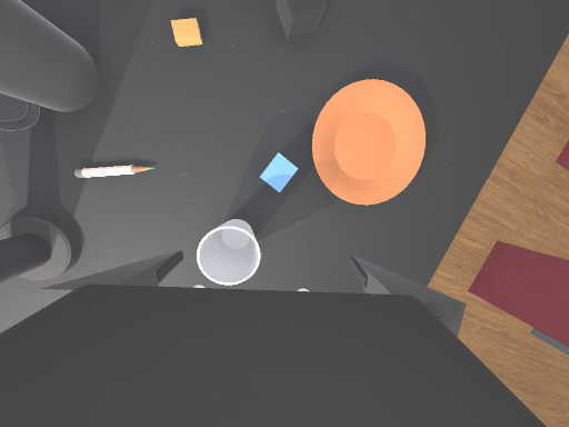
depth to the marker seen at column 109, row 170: 11.1 inches.
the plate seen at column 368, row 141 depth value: 12.9 inches.
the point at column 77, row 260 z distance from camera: 12.1 inches.
